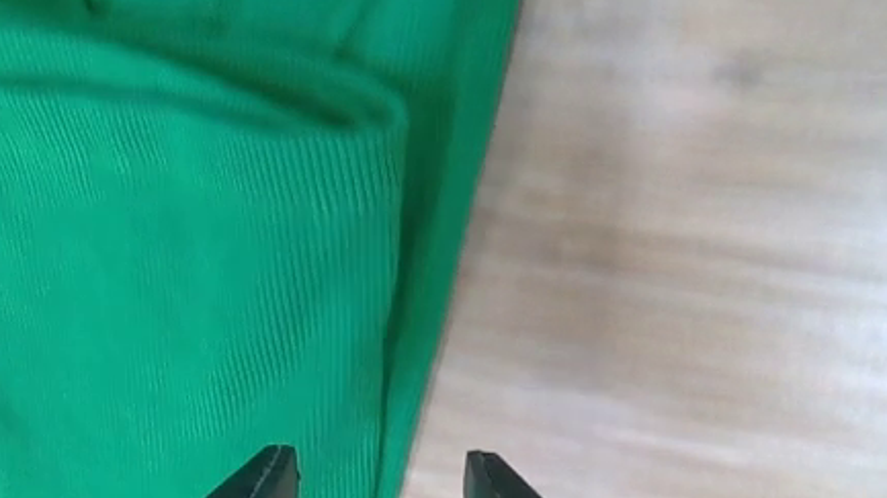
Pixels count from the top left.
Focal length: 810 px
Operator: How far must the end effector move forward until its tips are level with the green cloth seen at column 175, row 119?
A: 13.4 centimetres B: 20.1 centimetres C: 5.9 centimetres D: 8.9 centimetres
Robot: C
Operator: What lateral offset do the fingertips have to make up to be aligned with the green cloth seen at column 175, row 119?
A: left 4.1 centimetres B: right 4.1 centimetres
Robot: A
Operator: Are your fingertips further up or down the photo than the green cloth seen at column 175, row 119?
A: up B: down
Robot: B
